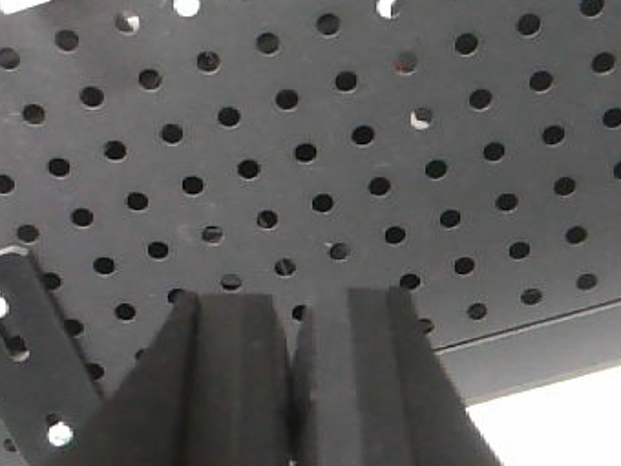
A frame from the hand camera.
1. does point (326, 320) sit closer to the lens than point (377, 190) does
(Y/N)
Y.
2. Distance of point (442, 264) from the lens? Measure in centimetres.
25.4 cm.
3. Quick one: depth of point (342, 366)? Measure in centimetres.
9.3 cm.
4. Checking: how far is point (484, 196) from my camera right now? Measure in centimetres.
24.3 cm.
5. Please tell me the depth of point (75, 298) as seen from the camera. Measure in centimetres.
25.3 cm.
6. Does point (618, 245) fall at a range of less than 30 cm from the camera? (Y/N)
Y.
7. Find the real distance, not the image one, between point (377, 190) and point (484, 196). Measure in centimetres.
2.9 cm.
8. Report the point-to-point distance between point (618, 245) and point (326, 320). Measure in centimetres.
17.4 cm.
